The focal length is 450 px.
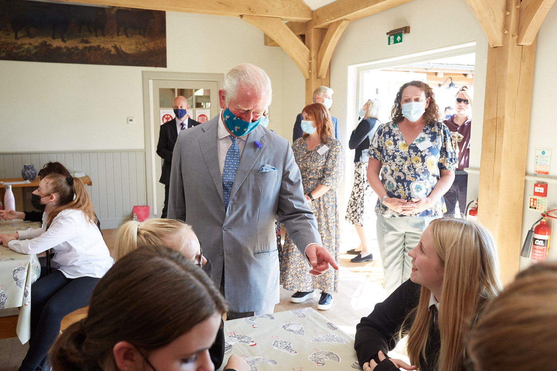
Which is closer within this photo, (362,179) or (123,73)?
(362,179)

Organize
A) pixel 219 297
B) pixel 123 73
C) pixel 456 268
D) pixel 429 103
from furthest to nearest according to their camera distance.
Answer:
pixel 123 73, pixel 429 103, pixel 456 268, pixel 219 297

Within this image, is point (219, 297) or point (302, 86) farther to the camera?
point (302, 86)

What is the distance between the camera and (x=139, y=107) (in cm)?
643

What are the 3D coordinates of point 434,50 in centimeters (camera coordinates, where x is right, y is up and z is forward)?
(136, 117, 396)

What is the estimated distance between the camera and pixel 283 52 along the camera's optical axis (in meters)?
7.05

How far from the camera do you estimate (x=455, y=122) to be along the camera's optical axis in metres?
4.27

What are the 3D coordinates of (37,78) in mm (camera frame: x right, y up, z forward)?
(-3144, 1404, 5932)

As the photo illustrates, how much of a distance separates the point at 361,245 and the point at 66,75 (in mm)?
4439

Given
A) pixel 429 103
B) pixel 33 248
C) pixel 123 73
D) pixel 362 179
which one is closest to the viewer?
pixel 33 248

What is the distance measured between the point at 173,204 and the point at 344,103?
12.2 ft

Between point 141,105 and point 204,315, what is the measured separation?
19.9ft

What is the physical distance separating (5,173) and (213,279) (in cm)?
528

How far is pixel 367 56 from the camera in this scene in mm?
4826

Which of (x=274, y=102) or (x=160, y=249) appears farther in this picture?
(x=274, y=102)

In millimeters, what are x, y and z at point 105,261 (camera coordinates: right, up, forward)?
(-1028, -452, 2687)

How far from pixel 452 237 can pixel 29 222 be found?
291cm

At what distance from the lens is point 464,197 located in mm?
3998

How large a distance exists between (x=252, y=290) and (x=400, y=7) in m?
3.47

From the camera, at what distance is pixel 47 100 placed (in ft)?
19.7

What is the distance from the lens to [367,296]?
380 cm

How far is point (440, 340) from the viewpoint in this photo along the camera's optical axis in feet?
4.47

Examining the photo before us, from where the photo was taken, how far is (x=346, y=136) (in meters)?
5.39
